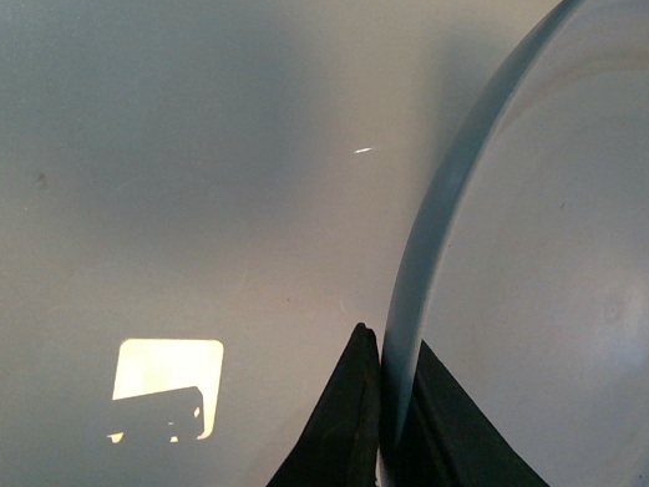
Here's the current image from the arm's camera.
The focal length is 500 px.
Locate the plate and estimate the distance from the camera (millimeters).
x=589, y=303, 144 mm
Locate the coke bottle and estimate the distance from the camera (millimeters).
I can't tell, because I don't see any coke bottle.
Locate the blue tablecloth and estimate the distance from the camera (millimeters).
I don't see any blue tablecloth in this image.
